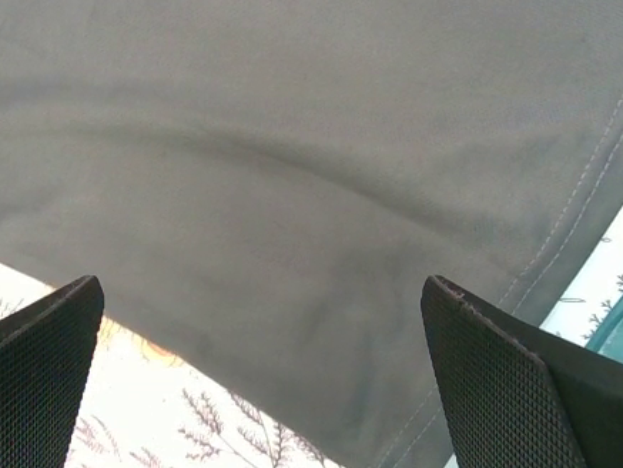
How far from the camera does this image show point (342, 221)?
228 millimetres

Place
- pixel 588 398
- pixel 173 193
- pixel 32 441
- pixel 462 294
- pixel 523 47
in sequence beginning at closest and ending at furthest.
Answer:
pixel 588 398
pixel 32 441
pixel 462 294
pixel 523 47
pixel 173 193

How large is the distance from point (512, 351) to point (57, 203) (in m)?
0.207

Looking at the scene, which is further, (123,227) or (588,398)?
(123,227)

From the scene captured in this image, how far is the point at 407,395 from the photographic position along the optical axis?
23.4cm

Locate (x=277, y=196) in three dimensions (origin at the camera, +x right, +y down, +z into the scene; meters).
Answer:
(-0.014, -0.016, 0.230)

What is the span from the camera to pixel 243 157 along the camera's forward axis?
0.229m

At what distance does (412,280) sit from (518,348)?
0.131 metres

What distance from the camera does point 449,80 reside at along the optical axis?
0.217 metres

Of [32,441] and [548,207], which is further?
[548,207]

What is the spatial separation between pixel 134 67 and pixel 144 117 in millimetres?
21

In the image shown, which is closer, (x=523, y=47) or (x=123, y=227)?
(x=523, y=47)

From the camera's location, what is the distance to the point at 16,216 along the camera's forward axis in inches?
9.58

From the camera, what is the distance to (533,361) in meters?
0.092

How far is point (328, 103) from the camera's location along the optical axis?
0.732 ft

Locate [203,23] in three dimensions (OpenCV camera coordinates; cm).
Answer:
(-4.5, -8.6, 22.4)

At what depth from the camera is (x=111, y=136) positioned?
0.768 feet

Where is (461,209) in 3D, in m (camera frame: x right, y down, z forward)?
(0.058, -0.010, 0.223)

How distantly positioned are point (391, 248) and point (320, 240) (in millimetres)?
29

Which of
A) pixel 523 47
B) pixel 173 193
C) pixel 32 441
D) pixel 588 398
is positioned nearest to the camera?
pixel 588 398

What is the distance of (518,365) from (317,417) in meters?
0.158

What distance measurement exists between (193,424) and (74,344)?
0.136 m

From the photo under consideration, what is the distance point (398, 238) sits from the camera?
227mm
